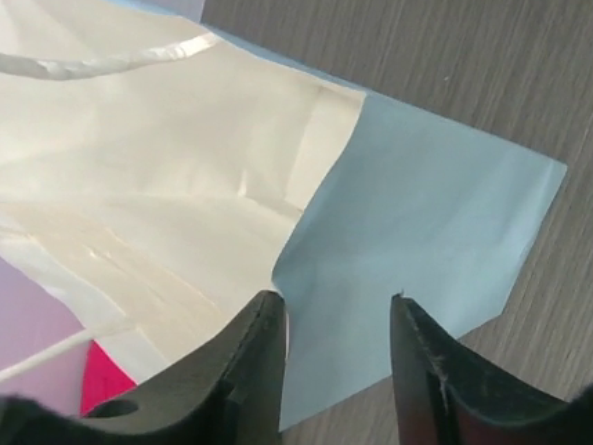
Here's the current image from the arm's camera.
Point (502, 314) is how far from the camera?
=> The distance from the camera to point (502, 314) is 36.3 centimeters.
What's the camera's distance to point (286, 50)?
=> Measured from the camera, point (286, 50) is 47.4 centimeters away.
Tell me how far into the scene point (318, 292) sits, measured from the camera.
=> In this image, the depth of point (318, 292) is roughly 16.5 centimeters.
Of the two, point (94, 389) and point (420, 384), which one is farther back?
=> Ranking point (94, 389) and point (420, 384) by depth, the farther comes out as point (94, 389).
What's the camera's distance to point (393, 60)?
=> The camera is separated from point (393, 60) by 41.2 centimeters.
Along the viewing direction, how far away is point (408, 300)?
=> The camera sees point (408, 300) at a depth of 13.2 centimeters.
